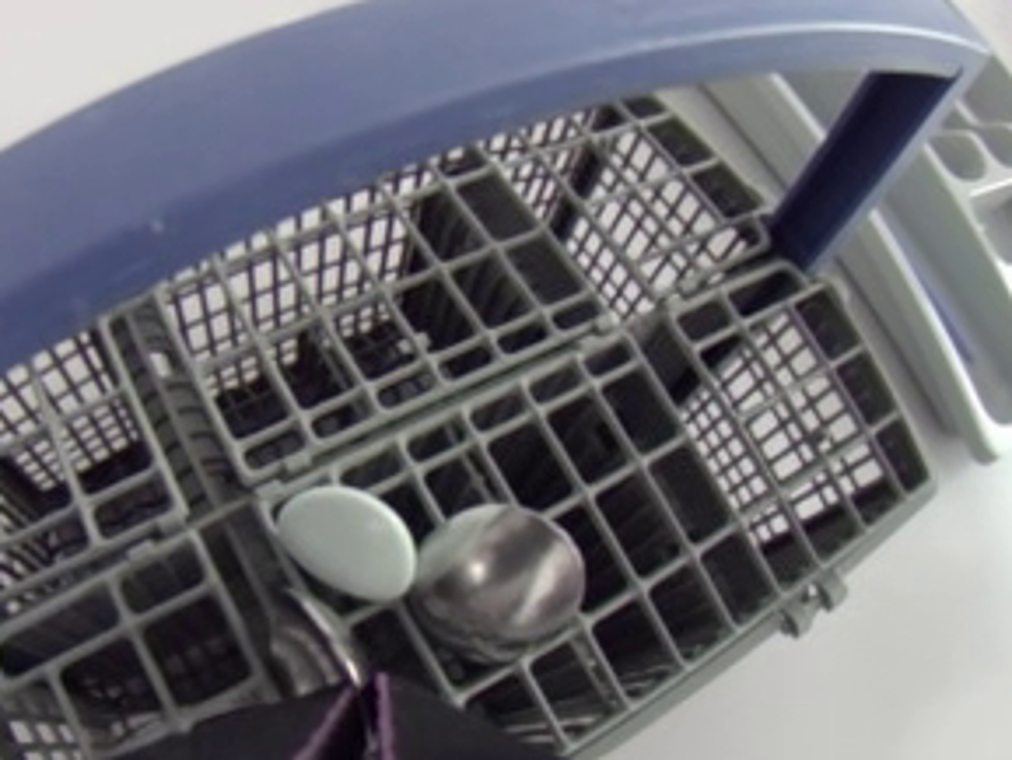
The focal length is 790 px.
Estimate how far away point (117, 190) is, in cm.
5.7
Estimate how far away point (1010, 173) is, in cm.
33.7
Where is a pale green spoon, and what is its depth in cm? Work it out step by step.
Position in the image: (344, 544)
Opposite edges: (296, 494), (406, 591)
Apparent size = sqrt((406 - 296)^2 + (591 - 494)^2) = 147 px
Actual size ≈ 2.4 cm
Distance from the camera = focal length * actual size / apparent size = 790 * 2.4 / 147 = 12.9 cm
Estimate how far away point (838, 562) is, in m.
0.159
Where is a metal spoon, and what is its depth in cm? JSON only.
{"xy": [502, 572], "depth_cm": 12.8}
